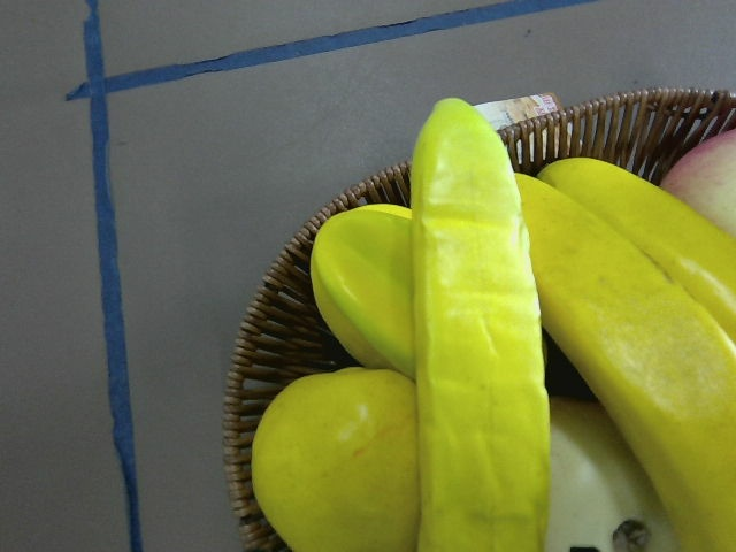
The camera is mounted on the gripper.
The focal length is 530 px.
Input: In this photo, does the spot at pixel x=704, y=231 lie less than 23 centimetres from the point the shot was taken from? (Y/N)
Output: Y.
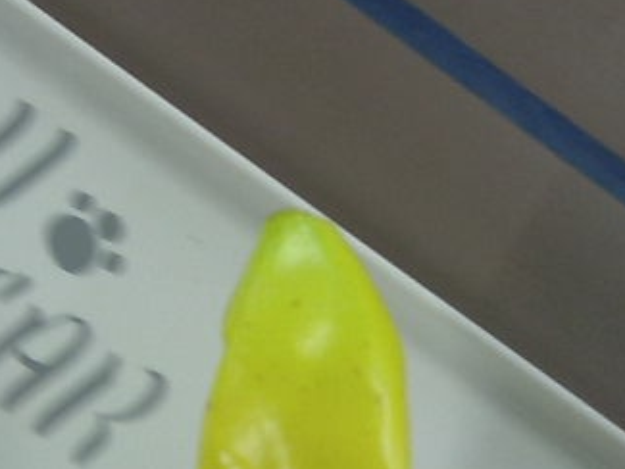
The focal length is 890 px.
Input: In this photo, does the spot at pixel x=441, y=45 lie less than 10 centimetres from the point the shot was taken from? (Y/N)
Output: N.
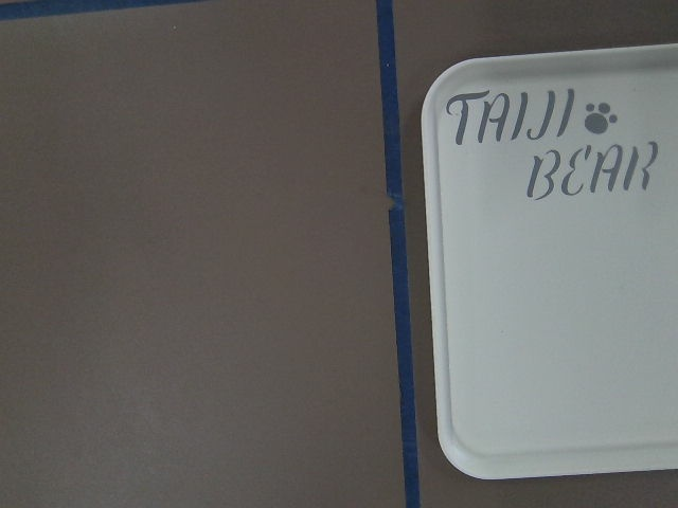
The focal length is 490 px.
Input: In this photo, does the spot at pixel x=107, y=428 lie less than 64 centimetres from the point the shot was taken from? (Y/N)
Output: Y.
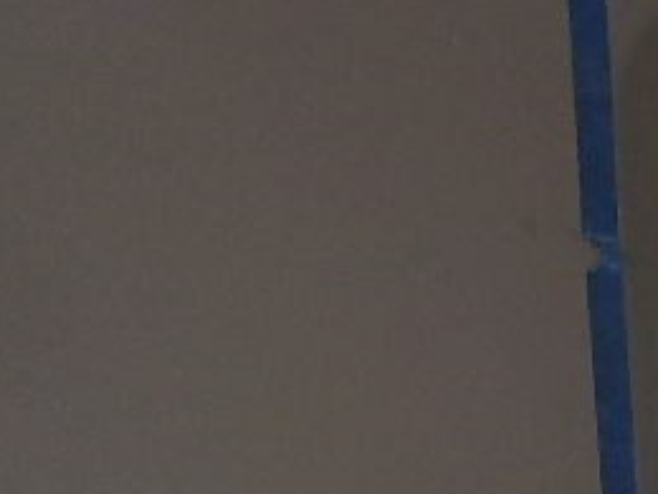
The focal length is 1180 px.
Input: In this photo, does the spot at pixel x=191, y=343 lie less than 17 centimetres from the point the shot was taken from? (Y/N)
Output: N.
